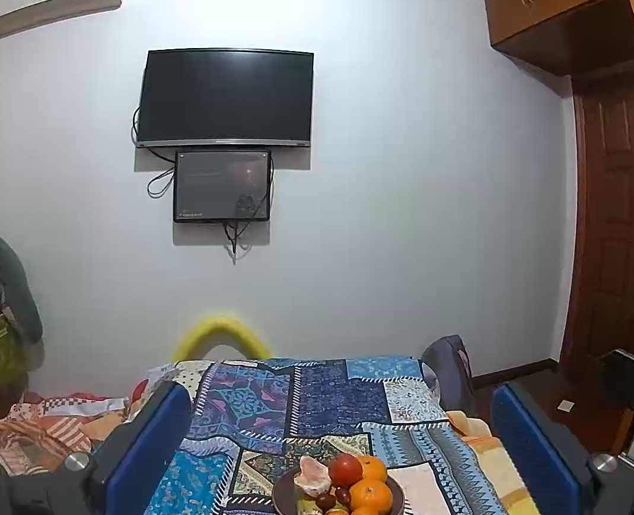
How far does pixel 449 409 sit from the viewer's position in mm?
1501

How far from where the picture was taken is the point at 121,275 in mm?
1399

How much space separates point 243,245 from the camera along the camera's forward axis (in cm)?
152.0

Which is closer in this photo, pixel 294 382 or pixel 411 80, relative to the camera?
pixel 294 382

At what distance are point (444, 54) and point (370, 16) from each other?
1.455ft

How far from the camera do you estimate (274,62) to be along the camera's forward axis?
4.594 feet

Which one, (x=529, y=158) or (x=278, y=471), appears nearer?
(x=278, y=471)

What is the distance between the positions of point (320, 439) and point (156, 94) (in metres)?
1.390

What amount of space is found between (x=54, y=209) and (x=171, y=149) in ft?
1.958

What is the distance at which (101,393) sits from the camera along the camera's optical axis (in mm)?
1410

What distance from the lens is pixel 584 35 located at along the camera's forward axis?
1.234 meters

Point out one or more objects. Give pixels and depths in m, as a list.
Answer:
- brown plate (395, 514): 0.402 m
- peeled pinkish segment (312, 477): 0.437 m
- red tomato-like fruit (344, 469): 0.443 m

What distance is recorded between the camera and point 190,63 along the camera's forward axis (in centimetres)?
131.4

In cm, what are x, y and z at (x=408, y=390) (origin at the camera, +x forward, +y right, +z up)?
(77.2, 20.5, -30.0)

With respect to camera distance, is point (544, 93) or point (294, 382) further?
point (544, 93)

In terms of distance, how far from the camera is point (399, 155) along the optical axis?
1.640m

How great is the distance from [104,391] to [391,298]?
1.452 m

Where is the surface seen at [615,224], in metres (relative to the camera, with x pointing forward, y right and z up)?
(1.575, 1.701, 0.223)
